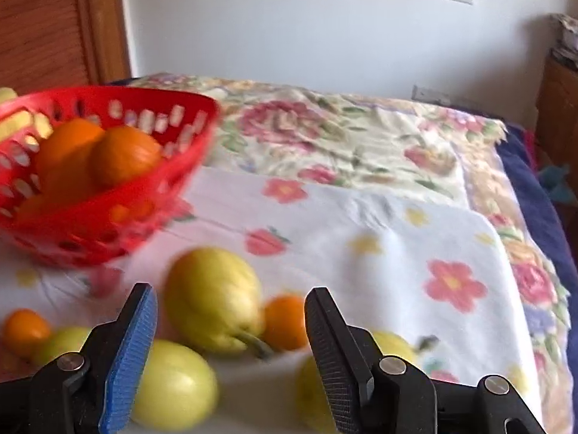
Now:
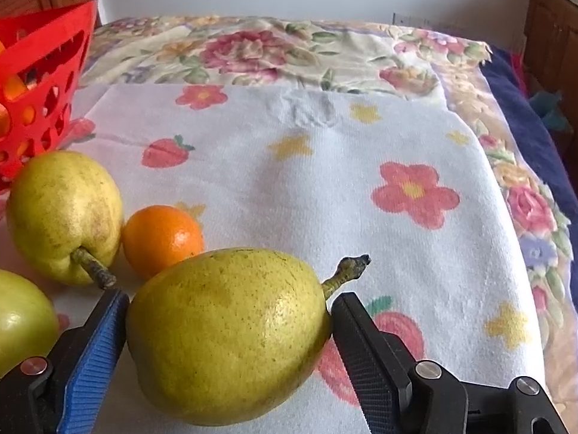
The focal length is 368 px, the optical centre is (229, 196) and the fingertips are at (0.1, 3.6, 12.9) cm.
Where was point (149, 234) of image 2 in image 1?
[287, 318]
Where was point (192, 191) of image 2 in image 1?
[293, 278]
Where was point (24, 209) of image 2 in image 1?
[198, 298]
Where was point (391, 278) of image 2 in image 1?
[439, 348]
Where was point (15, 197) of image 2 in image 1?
[186, 287]
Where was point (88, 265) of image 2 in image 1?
[252, 342]
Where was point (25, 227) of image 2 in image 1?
[199, 312]
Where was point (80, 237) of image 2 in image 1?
[243, 321]
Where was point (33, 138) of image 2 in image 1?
[155, 219]
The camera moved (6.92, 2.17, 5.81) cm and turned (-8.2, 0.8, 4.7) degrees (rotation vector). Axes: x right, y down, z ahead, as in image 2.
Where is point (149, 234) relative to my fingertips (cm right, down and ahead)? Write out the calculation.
Match in image 1: (287, 318)
Lens distortion: small
Corrected for the turn = (287, 318) rotated by (8.2, -0.8, -4.7) degrees = (287, 257)
Parallax in x = 287 - 149 = 138 px
Pixels from centre = 287 - 229 = 58 px
Depth = (focal length * move right - pixels from centre * move ahead) / parallax = (368 * 6.92 - 58 * 5.81) / 138 = (2546.56 - 336.98) / 138 = 2209.58 / 138 = 16.0 cm
Right of the camera = (x - centre x) * depth / focal length = (149 - 229) * 16.0 / 368 = -3.5 cm
Down from the camera = (y - centre y) * depth / focal length = (234 - 196) * 16.0 / 368 = 1.7 cm
From the fingertips = (right, down, depth) - fingertips = (-3.5, 1.7, 16.0) - (0.1, 3.6, 12.9) = (-3.6, -1.9, 3.1) cm
Between the fingers? no
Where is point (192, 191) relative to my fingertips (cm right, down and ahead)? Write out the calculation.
Match in image 1: (293, 278)
Lens distortion: small
Corrected for the turn = (293, 278) rotated by (8.2, -0.8, -4.7) degrees = (291, 219)
Parallax in x = 291 - 192 = 99 px
Pixels from centre = 291 - 229 = 62 px
Depth = (focal length * move right - pixels from centre * move ahead) / parallax = (368 * 6.92 - 62 * 5.81) / 99 = (2546.56 - 360.22) / 99 = 2186.34 / 99 = 22.1 cm
Right of the camera = (x - centre x) * depth / focal length = (192 - 229) * 22.1 / 368 = -2.2 cm
Down from the camera = (y - centre y) * depth / focal length = (191 - 196) * 22.1 / 368 = -0.3 cm
From the fingertips = (right, down, depth) - fingertips = (-2.2, -0.3, 22.1) - (0.1, 3.6, 12.9) = (-2.3, -3.9, 9.2) cm
Between the fingers? no
